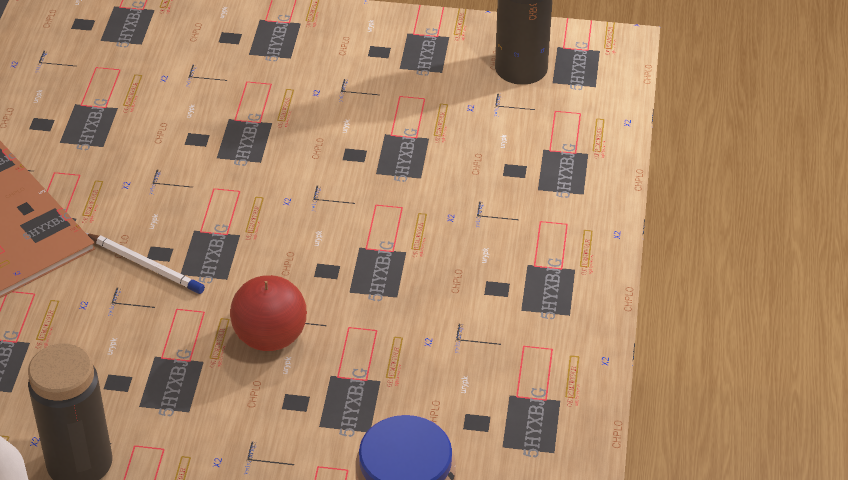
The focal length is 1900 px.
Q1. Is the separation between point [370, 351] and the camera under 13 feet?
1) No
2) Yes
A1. 2

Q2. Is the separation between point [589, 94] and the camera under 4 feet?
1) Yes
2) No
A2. 2

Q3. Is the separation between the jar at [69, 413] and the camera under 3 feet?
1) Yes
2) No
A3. 2

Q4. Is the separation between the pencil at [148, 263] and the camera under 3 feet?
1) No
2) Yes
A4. 1

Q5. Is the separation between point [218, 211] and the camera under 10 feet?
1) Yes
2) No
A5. 1

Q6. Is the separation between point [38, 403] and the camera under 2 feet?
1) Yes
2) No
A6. 2

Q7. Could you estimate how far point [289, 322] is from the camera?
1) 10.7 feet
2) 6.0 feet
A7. 2

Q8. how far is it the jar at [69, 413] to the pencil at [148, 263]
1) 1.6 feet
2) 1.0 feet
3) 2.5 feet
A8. 2

